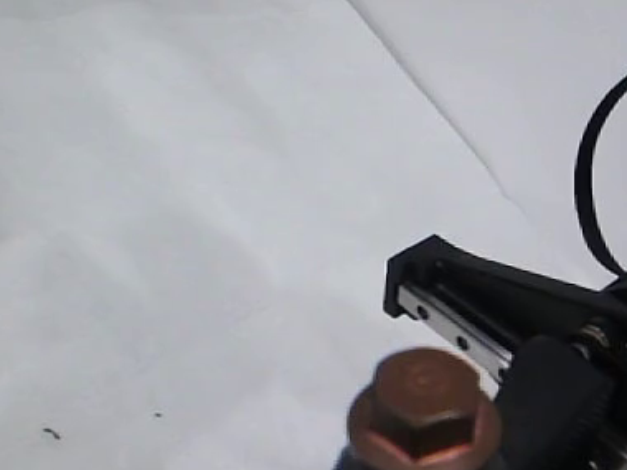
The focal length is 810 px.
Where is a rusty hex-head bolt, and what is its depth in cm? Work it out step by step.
Position in the image: (421, 424)
Endpoints: (371, 384), (485, 460)
Size in pixels = √((485 - 371)² + (460 - 384)²) = 137 px
True size ≈ 1.7 cm
Distance from the camera = focal length · true size / size in pixels = 810 · 1.7 / 137 = 10.1 cm
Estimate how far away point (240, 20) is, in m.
0.71
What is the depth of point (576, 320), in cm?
20.3
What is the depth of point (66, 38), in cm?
56.2
